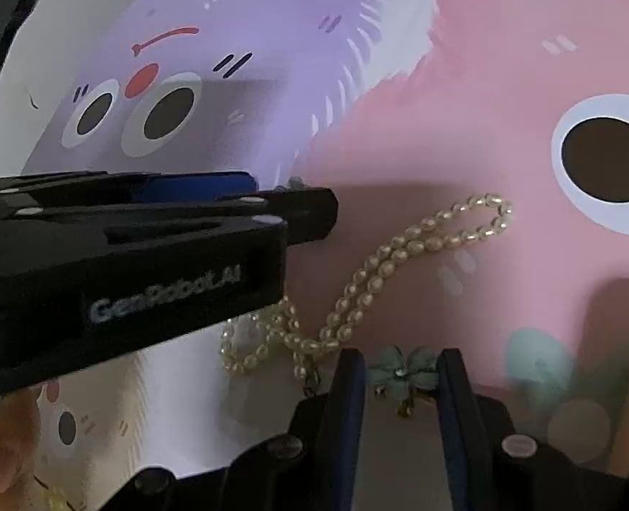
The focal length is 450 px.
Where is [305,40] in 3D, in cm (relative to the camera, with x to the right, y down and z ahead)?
(-0.9, -12.5, 23.7)

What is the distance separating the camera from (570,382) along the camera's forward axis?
4.72 inches

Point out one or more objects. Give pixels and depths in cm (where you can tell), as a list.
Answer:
- brooch [401, 372]: 12.2 cm
- pearl necklace [389, 266]

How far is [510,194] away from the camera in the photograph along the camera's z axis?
0.15 meters

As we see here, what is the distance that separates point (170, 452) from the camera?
169 millimetres

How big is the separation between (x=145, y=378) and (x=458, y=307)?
141mm

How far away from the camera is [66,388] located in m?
0.21

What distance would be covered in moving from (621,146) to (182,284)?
0.17 m

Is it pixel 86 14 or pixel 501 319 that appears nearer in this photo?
pixel 501 319

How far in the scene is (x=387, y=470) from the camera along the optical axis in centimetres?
13.4

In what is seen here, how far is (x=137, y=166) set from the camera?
0.25 m

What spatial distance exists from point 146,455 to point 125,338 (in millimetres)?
134

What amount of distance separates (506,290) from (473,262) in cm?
1.6

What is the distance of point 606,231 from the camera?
132mm

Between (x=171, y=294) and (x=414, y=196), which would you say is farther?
(x=414, y=196)

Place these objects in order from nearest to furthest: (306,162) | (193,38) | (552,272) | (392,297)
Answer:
(552,272) < (392,297) < (306,162) < (193,38)

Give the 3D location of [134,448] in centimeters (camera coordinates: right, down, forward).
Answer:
(-8.6, 8.7, 17.8)

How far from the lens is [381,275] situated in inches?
6.28
